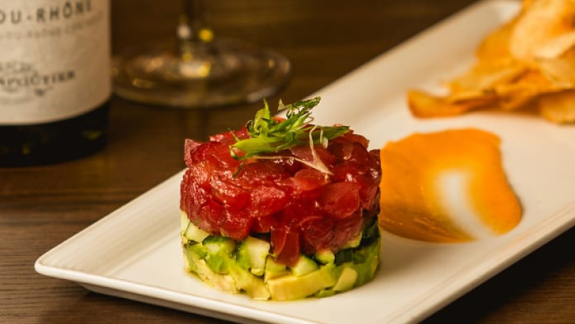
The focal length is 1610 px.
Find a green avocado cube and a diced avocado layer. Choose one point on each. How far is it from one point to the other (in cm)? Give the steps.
Green avocado cube: pixel (302, 284), depth ~ 60.0 cm
Diced avocado layer: pixel (272, 274), depth ~ 59.7 cm
Gap in the image plane ~ 1.1 cm
Depth gap = 60.0 - 59.7 = 0.3 cm
Distance = sqrt(gap in the image plane**2 + depth gap**2) = sqrt(1.1**2 + 0.3**2) = 1.1 cm
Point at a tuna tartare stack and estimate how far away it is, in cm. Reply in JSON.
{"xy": [282, 207], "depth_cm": 59.4}
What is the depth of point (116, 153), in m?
0.79
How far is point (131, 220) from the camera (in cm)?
65.6
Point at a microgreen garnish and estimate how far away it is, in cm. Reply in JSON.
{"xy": [285, 132], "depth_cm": 61.5}
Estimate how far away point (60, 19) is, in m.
0.72
